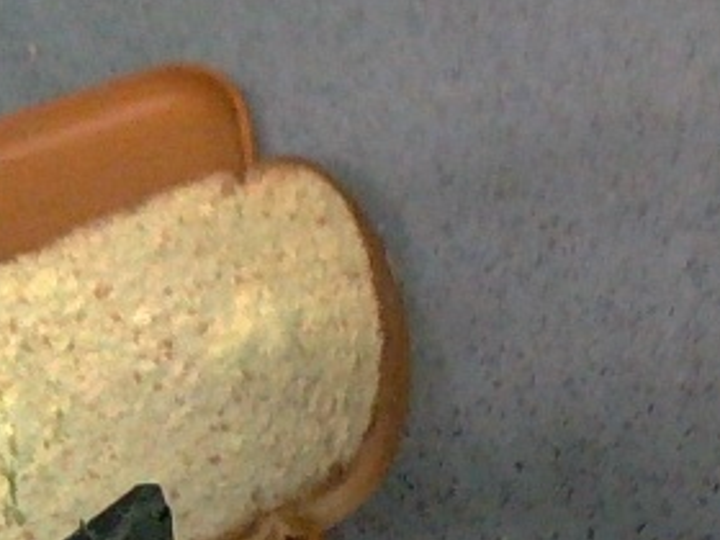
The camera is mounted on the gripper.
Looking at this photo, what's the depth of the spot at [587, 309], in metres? around 0.283 metres
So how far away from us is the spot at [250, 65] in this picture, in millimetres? around 367 millimetres
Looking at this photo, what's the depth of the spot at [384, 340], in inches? around 10.1 inches
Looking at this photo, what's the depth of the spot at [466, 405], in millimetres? around 280 millimetres
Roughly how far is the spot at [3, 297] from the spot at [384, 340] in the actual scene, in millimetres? around 124 millimetres
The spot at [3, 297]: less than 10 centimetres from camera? no
